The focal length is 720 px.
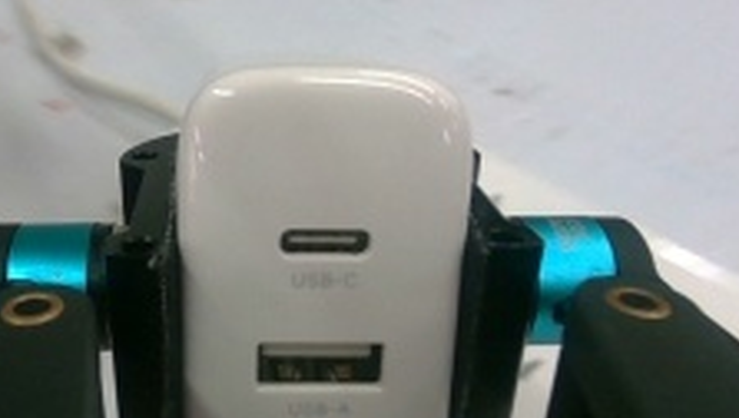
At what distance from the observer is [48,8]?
1.335 feet

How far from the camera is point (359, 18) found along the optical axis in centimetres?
36.0

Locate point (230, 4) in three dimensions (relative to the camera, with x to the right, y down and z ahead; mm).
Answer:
(-75, -110, 384)

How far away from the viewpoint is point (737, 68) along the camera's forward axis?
305 millimetres

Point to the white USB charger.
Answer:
[323,290]

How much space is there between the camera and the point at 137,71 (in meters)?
0.349

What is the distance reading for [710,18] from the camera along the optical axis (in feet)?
1.082

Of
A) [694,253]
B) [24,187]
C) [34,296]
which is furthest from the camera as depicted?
[24,187]

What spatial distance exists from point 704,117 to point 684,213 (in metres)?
0.051

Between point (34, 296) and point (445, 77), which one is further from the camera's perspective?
point (445, 77)

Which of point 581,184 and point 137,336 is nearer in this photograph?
point 137,336

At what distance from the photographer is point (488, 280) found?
0.084 metres

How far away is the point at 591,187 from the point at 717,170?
4.0 centimetres

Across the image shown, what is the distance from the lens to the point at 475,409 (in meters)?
0.090

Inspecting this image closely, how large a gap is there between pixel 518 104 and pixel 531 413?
0.155m

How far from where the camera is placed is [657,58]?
31.4 cm

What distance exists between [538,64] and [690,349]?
0.259 meters

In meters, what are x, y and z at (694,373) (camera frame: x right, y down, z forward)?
(0.028, 0.015, 0.069)
